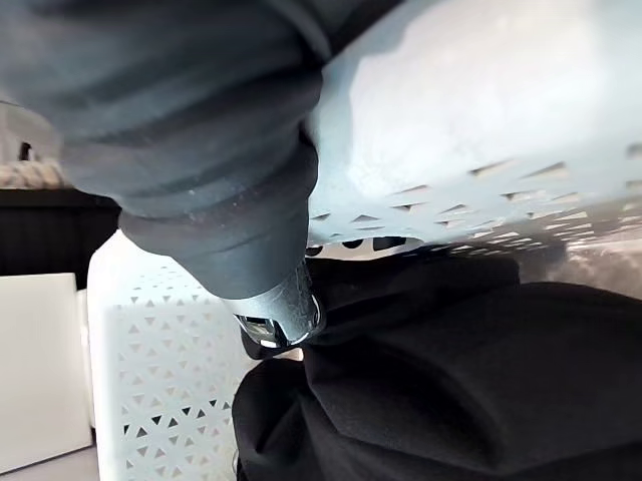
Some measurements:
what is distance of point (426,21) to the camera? 1.8 in.
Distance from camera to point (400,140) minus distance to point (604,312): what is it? -1.7 in.
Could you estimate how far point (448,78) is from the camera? 2.0 in.
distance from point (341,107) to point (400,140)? 0.6 in.
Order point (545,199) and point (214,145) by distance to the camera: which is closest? Point (214,145).
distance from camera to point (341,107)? 2.4 in.
